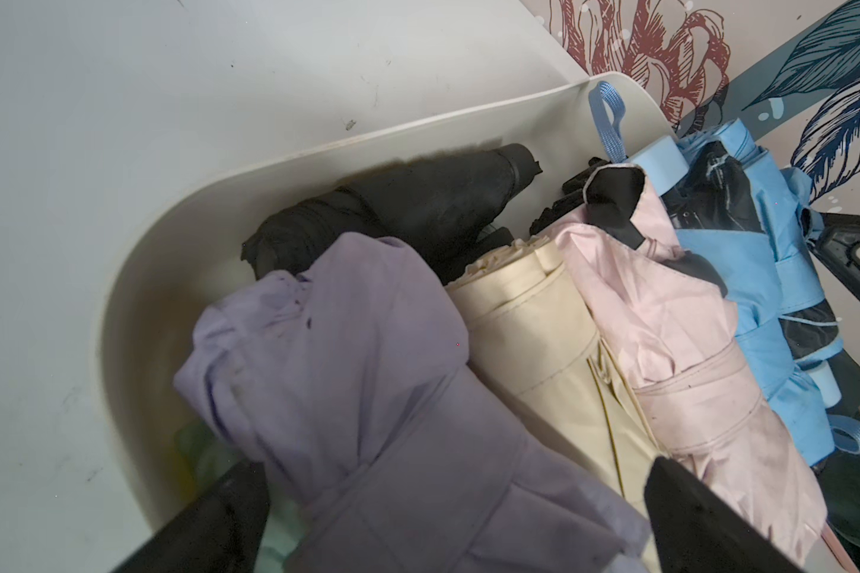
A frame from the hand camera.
With a tolerance of 3 cm, is the gripper pointed at the green cloth at 209,457? -> No
